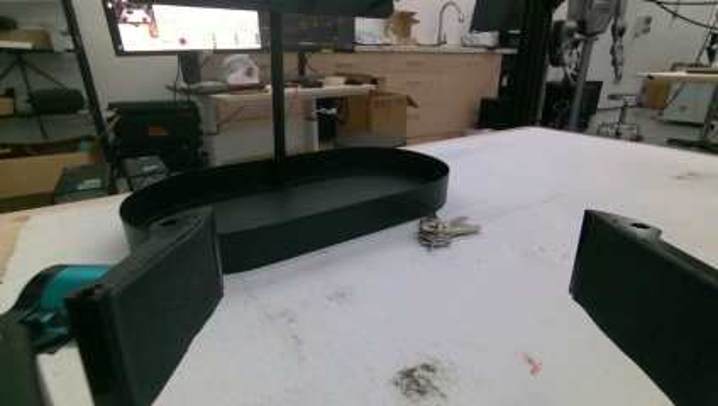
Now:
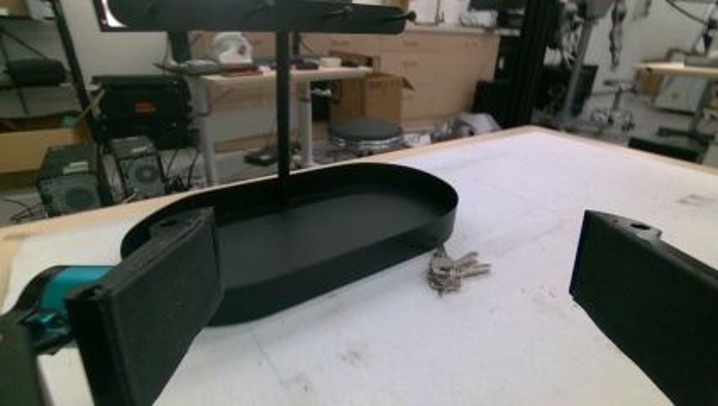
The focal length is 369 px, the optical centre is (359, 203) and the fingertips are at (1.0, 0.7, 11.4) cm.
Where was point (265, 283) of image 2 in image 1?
[254, 232]
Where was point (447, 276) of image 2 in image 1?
[436, 232]
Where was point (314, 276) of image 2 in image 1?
[303, 231]
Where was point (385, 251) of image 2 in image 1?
[375, 215]
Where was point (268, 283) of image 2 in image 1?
[258, 233]
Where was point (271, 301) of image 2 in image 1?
[263, 255]
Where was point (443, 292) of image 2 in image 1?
[432, 247]
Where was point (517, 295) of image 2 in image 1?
[506, 249]
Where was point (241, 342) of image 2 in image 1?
[230, 287]
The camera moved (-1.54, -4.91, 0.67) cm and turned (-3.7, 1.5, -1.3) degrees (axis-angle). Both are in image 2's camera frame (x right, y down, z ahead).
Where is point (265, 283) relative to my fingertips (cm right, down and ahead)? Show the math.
In image 1: (254, 232)
Lens distortion: small
Corrected for the turn = (254, 232) rotated by (3.7, -1.5, 1.3) degrees = (243, 206)
Disparity in y = 206 − 283 = -77 px
Pixels from centre = 206 − 203 = 3 px
Depth = (focal length × move down − pixels from centre × move ahead) / disparity = (369 × (-4.91) − 3 × 0.67) / (-77) = (-1811.79 − 2.01) / (-77) = -1813.8 / (-77) = 23.6 cm
Right of the camera = (x − centre x) × depth / focal length = (265 − 359) × 23.6 / 369 = -6.0 cm
Down from the camera = (y − centre y) × depth / focal length = (283 − 203) × 23.6 / 369 = 5.1 cm
Offset = (right, down, depth) − fingertips = (-6.0, 5.1, 23.6) − (1.0, 0.7, 11.4) = (-7.0, 4.4, 12.2) cm
Would the fingertips close on that exact spot? no
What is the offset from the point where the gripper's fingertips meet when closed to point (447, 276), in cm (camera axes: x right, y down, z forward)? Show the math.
In image 1: (436, 232)
Lens distortion: small
Corrected for the turn = (436, 232) rotated by (3.7, -1.5, 1.3) degrees = (425, 210)
Disparity in y = 210 − 276 = -66 px
Pixels from centre = 210 − 203 = 7 px
Depth = (focal length × move down − pixels from centre × move ahead) / disparity = (369 × (-4.91) − 7 × 0.67) / (-66) = (-1811.79 − 4.69) / (-66) = -1816.48 / (-66) = 27.5 cm
Right of the camera = (x − centre x) × depth / focal length = (447 − 359) × 27.5 / 369 = 6.6 cm
Down from the camera = (y − centre y) × depth / focal length = (276 − 203) × 27.5 / 369 = 5.4 cm
Offset = (right, down, depth) − fingertips = (6.6, 5.4, 27.5) − (1.0, 0.7, 11.4) = (5.6, 4.7, 16.1) cm
Would the fingertips close on that exact spot? no
